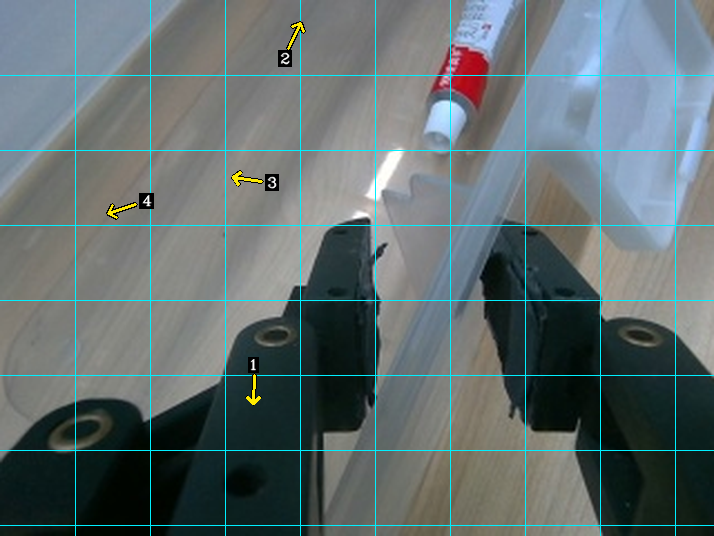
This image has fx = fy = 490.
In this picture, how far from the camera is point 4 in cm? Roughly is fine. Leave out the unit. 23
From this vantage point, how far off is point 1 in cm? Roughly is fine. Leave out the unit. 6
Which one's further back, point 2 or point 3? point 2
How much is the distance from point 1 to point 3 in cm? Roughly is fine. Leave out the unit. 18
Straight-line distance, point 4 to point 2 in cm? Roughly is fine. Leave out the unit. 14
